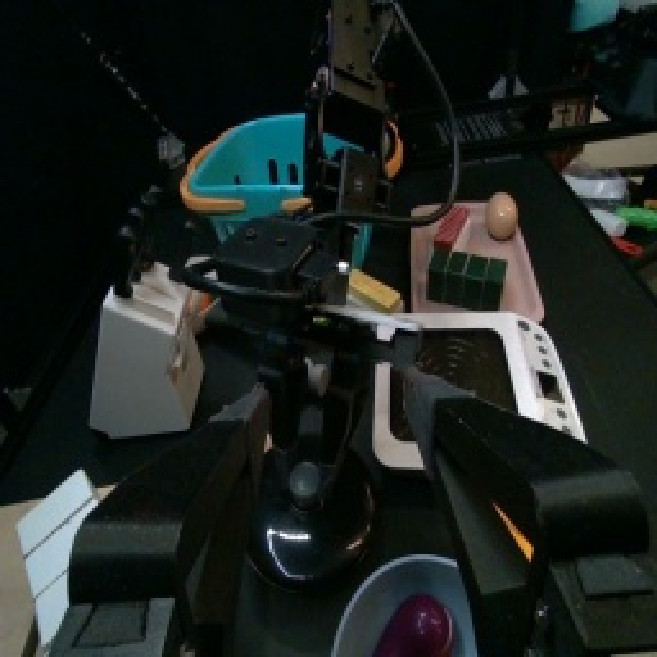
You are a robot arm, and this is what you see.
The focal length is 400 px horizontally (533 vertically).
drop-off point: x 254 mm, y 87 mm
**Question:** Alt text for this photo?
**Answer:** A robot gripper reaches over a dark table with a knife block, a teal basket, a white cooktop and toy food.

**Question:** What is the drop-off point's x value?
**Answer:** 254 mm

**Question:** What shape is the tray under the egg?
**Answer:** Rectangular with rounded corners

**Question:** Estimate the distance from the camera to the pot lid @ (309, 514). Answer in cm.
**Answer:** Approx. 32.8 cm.

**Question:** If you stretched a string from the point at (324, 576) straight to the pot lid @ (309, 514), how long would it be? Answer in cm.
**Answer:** Approx. 3.8 cm.

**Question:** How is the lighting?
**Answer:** Dim, with a dark background

